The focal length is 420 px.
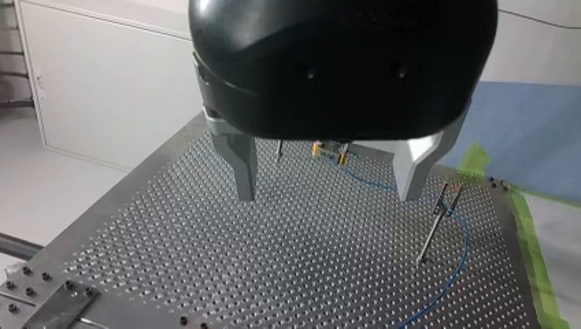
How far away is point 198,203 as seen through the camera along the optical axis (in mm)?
797

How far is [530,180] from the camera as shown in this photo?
1198 millimetres

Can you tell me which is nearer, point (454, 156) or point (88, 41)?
point (454, 156)

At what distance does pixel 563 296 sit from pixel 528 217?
242 mm

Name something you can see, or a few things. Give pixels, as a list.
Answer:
- fork-topped post (433, 232)

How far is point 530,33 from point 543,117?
0.336 m

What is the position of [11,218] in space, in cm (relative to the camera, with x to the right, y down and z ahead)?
(-113.0, 16.4, 166.2)

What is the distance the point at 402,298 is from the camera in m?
0.678

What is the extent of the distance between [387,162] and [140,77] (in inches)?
45.67

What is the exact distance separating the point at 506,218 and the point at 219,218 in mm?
627

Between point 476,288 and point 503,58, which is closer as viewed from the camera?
point 476,288

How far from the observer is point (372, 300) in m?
0.662

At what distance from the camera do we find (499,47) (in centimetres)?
147.4

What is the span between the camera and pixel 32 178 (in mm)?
1882

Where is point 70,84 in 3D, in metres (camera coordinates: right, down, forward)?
(-0.981, -0.407, 1.825)

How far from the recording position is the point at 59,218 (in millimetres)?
1705

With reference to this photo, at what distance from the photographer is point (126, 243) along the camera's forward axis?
0.680 metres

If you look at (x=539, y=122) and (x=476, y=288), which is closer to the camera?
(x=476, y=288)
